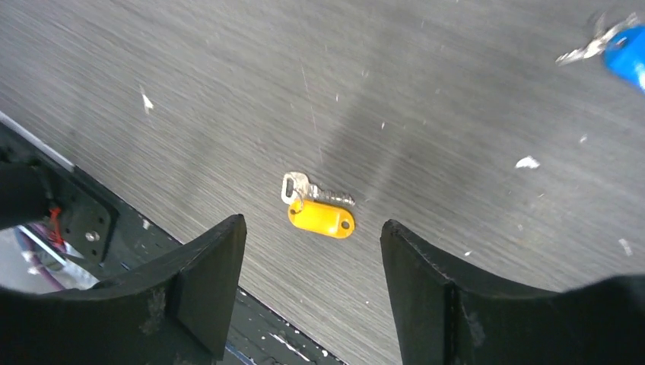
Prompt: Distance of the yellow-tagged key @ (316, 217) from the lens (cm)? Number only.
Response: 22.9

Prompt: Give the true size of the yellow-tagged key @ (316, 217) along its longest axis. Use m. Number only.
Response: 0.050

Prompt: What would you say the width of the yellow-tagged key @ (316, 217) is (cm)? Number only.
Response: 2.2

